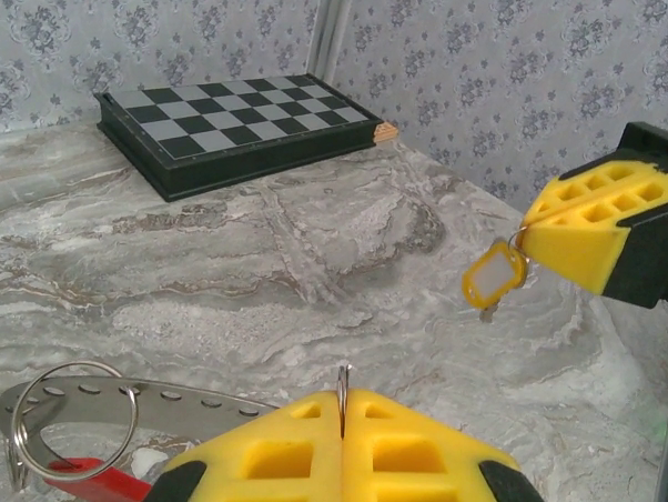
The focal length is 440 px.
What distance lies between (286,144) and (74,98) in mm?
283

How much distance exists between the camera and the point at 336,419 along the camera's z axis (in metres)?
0.076

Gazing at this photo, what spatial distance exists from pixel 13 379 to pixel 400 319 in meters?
0.316

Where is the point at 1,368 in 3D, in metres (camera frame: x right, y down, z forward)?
(-0.232, 0.082, 0.300)

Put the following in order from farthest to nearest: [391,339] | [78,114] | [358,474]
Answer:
1. [78,114]
2. [391,339]
3. [358,474]

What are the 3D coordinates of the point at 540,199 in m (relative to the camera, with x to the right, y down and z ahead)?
(0.097, -0.024, 0.204)

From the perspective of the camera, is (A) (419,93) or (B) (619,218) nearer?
(B) (619,218)

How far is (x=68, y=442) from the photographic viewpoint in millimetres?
276

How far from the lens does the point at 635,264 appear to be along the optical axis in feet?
0.600

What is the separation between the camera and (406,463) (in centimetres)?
7.2

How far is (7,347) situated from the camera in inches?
12.28

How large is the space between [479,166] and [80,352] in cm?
65.8

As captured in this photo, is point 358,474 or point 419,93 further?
point 419,93

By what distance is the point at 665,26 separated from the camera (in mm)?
538

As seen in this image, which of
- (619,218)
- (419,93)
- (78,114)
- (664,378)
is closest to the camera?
(619,218)

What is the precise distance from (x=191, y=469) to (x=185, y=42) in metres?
0.696

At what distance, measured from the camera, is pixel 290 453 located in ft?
0.234

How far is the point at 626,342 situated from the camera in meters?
0.486

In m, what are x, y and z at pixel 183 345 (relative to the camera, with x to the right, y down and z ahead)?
(-0.121, 0.076, 0.349)

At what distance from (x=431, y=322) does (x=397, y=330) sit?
4.1 centimetres

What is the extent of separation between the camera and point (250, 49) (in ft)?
2.418

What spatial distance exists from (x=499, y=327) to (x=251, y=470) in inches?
16.95

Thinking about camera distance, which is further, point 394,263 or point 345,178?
point 345,178
